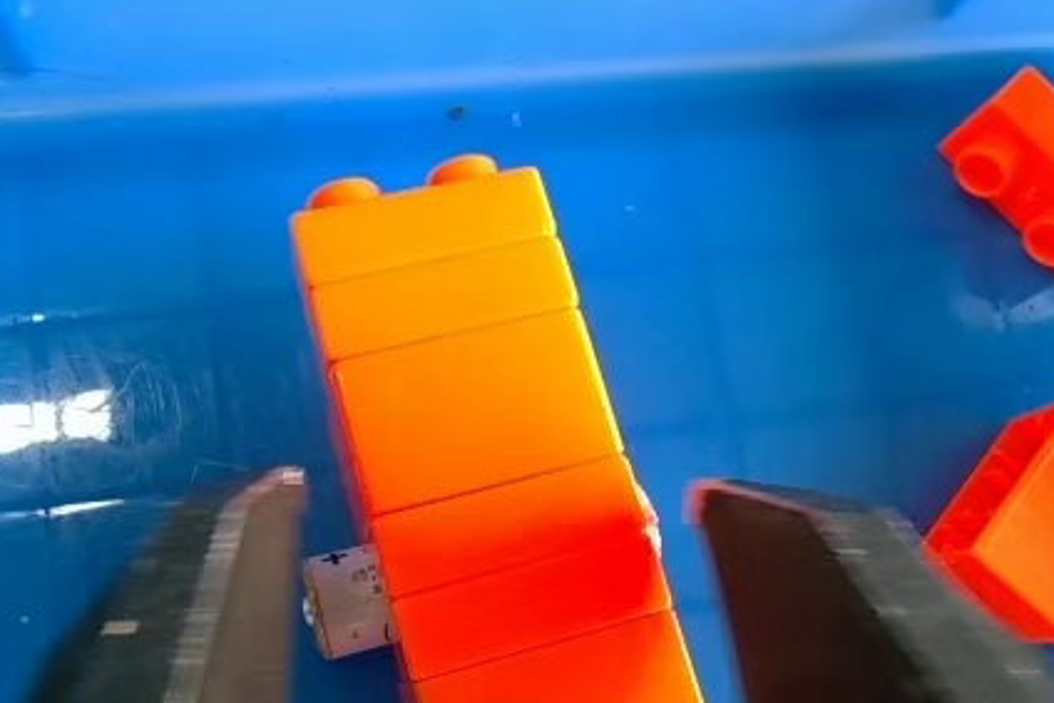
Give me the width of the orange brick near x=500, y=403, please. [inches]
~0.7 inches

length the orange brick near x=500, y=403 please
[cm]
~3.1 centimeters

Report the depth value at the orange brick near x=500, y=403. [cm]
~11.7 centimeters

